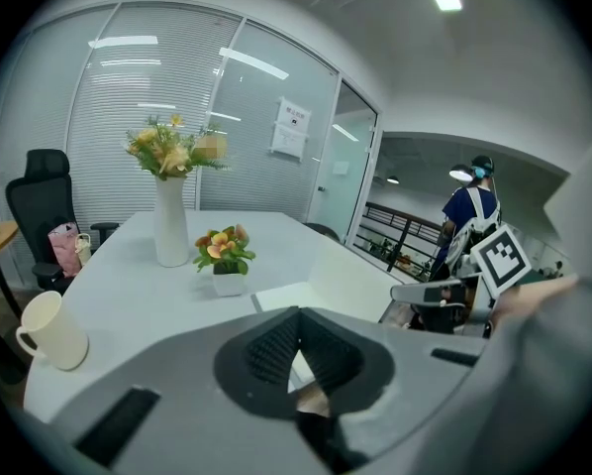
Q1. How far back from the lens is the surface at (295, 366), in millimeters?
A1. 192 millimeters

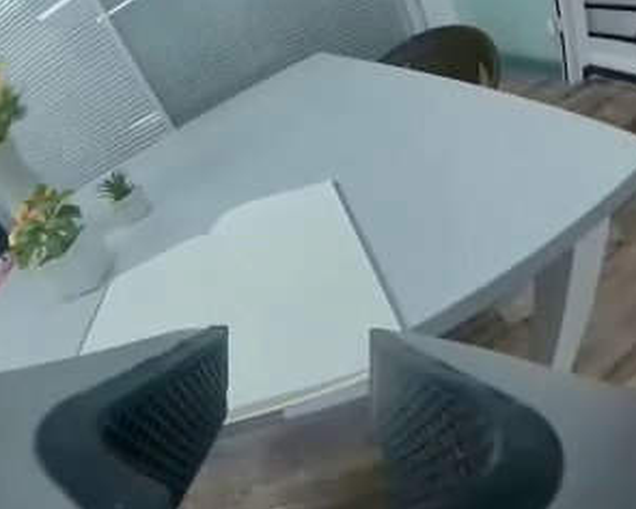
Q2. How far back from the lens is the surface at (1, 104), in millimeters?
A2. 321 millimeters

